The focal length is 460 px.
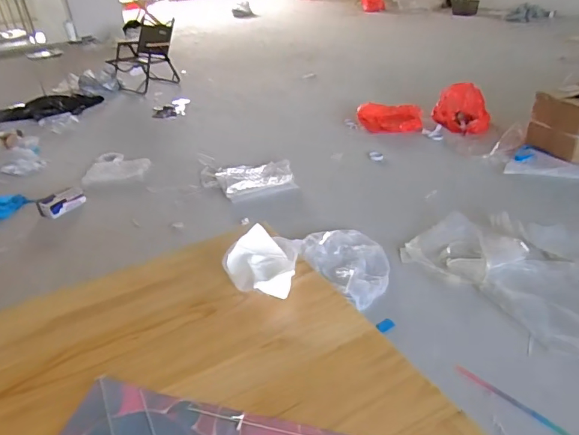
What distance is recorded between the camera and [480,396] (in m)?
1.22

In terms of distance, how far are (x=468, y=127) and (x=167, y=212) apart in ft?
5.36

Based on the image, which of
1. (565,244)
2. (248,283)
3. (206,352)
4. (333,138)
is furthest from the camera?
(333,138)

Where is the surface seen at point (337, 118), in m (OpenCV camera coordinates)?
(0.294, -0.608, 2.837)

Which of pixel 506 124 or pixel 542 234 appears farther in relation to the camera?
pixel 506 124

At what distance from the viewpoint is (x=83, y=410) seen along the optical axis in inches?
28.48

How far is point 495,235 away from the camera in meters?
1.72

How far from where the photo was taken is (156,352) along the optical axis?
820 millimetres

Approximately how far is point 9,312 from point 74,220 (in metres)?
1.33

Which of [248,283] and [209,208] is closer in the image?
[248,283]

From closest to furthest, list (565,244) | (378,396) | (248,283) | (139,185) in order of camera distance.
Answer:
(378,396) < (248,283) < (565,244) < (139,185)

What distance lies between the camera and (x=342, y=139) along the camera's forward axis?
8.580 ft

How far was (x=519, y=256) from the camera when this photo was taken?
161.5cm

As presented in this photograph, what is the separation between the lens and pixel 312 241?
5.871 feet

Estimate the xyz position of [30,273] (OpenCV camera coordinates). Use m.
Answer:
(-1.058, 0.229, 1.883)

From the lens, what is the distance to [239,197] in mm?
2152

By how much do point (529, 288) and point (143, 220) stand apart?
1.60 metres

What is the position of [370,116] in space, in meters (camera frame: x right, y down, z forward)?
(0.459, -0.572, 2.622)

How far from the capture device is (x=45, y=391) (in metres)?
0.76

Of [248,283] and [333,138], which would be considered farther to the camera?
[333,138]

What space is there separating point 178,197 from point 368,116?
46.29 inches

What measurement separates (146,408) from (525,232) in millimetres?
1482

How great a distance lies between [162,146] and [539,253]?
6.922ft
